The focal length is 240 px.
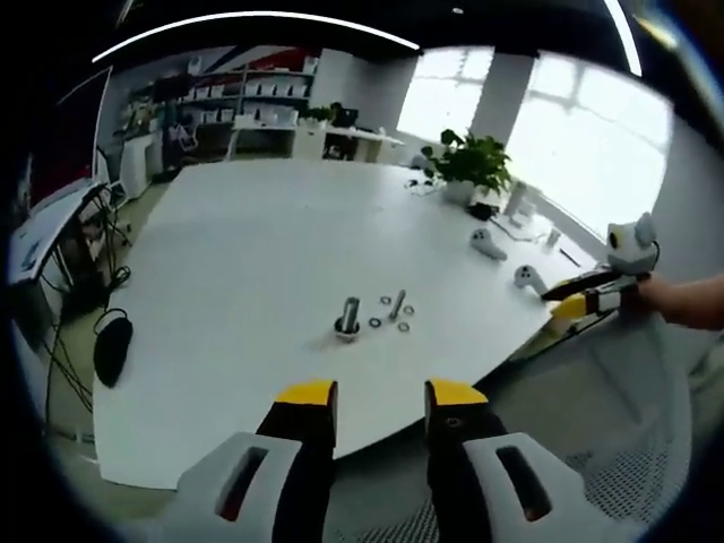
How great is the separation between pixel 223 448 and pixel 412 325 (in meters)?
0.351

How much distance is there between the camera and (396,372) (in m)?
0.304

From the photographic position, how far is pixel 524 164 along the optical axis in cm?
220.8

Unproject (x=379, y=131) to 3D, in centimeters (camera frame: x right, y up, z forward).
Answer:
(2.4, 239.3, 346.1)

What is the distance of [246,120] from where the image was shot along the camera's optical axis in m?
2.068

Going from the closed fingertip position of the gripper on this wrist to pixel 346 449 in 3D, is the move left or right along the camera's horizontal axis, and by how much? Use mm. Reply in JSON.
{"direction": "left", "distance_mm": 31}

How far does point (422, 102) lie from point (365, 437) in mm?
4556

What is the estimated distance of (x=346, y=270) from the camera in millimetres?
451

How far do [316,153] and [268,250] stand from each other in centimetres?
285.4

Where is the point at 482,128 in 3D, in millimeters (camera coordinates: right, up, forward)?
(1356, 1922, 2471)

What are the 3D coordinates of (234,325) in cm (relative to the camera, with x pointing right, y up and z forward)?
(-20.4, -6.9, 29.3)

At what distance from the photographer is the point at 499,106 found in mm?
2170

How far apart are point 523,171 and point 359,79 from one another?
435.5 centimetres

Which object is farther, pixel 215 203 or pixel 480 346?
pixel 215 203

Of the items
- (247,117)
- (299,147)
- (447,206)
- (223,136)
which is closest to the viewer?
(447,206)

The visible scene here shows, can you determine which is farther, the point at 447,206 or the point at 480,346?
the point at 447,206

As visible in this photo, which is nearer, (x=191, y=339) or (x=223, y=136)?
(x=191, y=339)

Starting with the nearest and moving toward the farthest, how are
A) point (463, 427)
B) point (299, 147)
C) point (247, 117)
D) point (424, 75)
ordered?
point (463, 427) < point (247, 117) < point (299, 147) < point (424, 75)

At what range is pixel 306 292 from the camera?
1.247ft

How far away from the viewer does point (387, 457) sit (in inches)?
8.41

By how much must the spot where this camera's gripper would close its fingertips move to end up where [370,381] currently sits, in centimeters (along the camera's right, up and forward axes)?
(-0.7, -8.3, 16.0)

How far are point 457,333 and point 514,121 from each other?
2997mm

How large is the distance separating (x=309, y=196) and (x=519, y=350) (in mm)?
702

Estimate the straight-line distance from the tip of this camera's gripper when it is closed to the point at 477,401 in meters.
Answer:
0.061

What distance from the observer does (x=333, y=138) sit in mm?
3392

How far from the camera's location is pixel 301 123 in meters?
2.804

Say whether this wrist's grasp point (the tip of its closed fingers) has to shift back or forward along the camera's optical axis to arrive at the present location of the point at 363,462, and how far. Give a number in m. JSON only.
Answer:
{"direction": "forward", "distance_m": 0.081}
